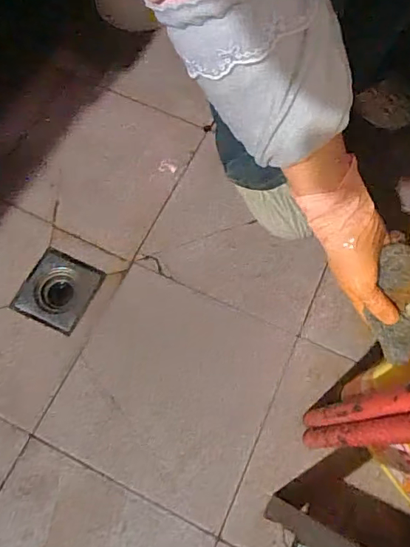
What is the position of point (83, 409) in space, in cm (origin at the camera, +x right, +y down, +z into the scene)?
(-18.1, 20.0, 73.2)

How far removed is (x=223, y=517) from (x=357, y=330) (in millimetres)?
333

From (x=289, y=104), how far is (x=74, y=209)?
61.4 cm

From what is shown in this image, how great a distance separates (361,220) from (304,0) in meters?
0.215

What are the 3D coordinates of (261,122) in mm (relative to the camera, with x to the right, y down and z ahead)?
(40, -109, 334)

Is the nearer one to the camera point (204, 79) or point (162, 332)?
point (204, 79)

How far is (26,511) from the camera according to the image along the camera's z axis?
681mm

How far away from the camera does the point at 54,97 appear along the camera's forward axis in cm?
91.7

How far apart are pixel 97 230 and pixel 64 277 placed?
10.0 centimetres

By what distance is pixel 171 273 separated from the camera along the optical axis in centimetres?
81.1

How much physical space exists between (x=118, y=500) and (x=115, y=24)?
0.841 m

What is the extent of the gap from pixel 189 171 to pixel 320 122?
560mm

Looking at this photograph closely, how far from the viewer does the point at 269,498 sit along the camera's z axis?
2.212 ft

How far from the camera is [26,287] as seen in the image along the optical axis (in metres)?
0.799

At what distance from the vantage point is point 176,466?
2.245ft

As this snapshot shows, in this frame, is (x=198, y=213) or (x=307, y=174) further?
(x=198, y=213)

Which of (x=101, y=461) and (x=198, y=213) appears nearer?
(x=101, y=461)

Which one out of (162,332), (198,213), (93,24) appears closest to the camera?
(162,332)

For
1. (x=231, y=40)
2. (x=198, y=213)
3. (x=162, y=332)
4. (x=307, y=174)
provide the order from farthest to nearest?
(x=198, y=213) → (x=162, y=332) → (x=307, y=174) → (x=231, y=40)

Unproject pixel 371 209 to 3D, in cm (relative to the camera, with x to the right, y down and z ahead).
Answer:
(15.8, -6.1, 44.3)

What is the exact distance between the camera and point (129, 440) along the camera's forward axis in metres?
0.712

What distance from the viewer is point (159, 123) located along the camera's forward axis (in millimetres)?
909

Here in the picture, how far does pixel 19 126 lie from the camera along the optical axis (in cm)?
88.0
